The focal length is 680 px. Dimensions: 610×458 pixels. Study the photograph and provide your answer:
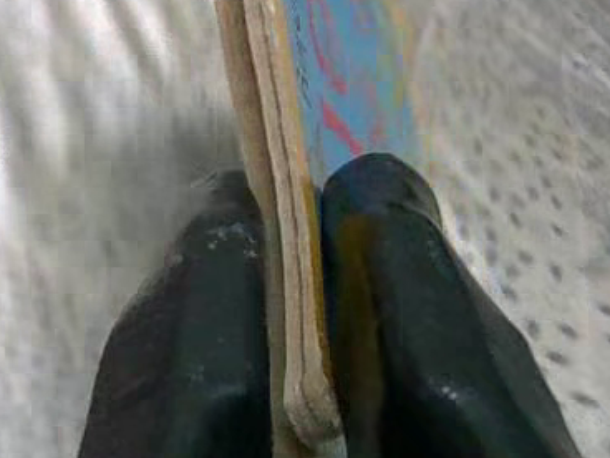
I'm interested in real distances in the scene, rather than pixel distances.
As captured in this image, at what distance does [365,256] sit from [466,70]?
330 mm

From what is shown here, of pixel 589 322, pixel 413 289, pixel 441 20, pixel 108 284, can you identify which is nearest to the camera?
pixel 413 289

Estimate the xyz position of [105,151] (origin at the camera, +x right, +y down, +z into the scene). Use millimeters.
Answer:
(-67, -26, 222)

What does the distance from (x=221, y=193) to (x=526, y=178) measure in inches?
10.44

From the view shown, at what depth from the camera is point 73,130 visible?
22.3cm

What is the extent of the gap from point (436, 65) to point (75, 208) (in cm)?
23.5

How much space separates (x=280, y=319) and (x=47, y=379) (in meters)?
0.106

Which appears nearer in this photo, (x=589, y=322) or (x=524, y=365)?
(x=524, y=365)

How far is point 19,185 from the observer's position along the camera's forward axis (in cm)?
19.6

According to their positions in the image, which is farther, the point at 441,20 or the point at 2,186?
the point at 441,20

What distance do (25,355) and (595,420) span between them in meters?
0.176

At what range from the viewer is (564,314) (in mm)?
261

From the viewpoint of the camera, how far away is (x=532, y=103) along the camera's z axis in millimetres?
380

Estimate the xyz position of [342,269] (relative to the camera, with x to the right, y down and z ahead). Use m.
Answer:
(0.004, 0.004, 0.075)

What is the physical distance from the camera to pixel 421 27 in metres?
0.397

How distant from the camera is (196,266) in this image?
0.067 m

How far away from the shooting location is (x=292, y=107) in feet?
0.267

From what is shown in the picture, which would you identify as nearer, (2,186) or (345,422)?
(345,422)

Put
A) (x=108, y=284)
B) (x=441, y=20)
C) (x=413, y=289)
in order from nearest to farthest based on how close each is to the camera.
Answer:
(x=413, y=289) < (x=108, y=284) < (x=441, y=20)

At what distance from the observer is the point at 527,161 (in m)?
0.331

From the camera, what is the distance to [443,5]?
0.434 m

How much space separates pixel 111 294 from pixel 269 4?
0.404 ft

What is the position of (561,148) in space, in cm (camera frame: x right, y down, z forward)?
(13.0, -4.2, 35.5)
